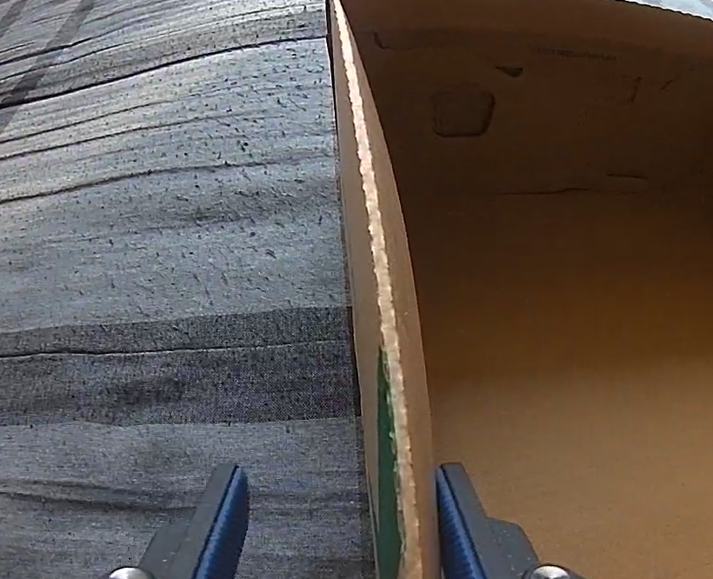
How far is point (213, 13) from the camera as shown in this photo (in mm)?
431

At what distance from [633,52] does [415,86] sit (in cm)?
10.8

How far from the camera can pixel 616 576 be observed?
0.16m

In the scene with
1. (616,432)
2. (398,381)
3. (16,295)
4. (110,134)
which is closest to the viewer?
(398,381)

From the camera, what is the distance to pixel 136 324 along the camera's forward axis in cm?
23.8

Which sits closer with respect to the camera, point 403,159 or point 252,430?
point 252,430

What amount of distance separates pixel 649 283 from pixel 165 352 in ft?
0.77

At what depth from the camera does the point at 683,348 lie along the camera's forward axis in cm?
21.8

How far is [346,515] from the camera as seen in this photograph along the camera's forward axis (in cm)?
18.3

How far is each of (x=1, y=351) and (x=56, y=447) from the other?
0.238 ft

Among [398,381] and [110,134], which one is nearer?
[398,381]

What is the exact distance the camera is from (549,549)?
0.17m

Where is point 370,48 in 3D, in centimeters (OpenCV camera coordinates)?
(0.7, -10.2, 21.1)

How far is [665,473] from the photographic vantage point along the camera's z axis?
18.4 cm

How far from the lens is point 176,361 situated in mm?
225

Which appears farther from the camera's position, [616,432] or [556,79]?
[556,79]

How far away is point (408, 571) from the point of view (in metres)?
0.07

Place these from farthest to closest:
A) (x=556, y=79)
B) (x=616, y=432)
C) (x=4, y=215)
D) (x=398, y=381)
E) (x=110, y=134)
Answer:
(x=110, y=134), (x=4, y=215), (x=556, y=79), (x=616, y=432), (x=398, y=381)

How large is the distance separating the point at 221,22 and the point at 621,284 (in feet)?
1.25

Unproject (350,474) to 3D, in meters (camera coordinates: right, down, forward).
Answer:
(-0.002, 0.069, 0.193)

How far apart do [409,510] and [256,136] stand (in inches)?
10.99

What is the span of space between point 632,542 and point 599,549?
0.049 feet

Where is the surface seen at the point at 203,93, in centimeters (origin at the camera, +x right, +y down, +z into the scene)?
(-10.5, -13.9, 35.0)
